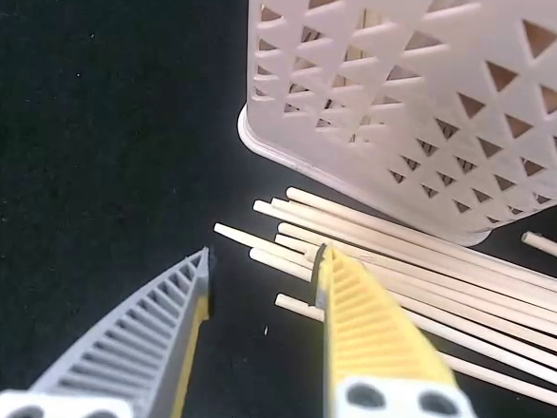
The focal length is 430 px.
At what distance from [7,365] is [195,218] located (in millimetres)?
105

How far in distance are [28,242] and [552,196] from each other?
0.220m

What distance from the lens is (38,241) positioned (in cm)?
20.4

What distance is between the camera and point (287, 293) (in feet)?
0.692

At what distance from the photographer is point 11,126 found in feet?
0.720

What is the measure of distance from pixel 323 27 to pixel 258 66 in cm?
4.3

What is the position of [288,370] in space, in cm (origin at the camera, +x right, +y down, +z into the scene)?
(0.5, 7.4, 20.0)

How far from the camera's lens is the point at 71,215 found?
21.0 centimetres

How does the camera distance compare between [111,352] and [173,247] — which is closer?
[111,352]

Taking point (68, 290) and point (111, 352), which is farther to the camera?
point (68, 290)

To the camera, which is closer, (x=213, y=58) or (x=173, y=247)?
(x=173, y=247)

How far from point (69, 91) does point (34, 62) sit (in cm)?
2.9

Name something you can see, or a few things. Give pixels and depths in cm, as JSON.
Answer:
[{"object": "loose chopsticks", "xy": [420, 270], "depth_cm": 21.8}]

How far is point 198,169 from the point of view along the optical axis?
0.224 meters

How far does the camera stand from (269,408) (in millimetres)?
194

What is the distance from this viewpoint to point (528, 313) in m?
0.216

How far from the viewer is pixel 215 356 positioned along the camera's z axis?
7.81 inches

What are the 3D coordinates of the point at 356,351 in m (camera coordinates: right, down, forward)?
(0.016, 0.030, 0.094)
